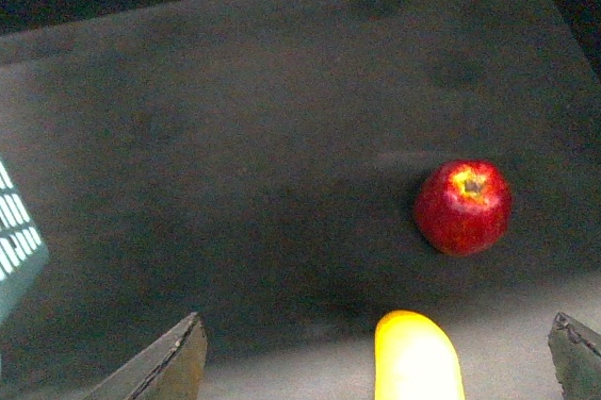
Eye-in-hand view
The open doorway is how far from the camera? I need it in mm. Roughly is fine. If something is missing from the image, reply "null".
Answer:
null
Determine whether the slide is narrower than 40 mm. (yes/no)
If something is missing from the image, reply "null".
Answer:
null
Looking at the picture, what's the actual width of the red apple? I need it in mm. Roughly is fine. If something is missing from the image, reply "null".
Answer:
75 mm
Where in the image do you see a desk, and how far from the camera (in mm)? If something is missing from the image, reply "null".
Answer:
(258, 129), 437 mm
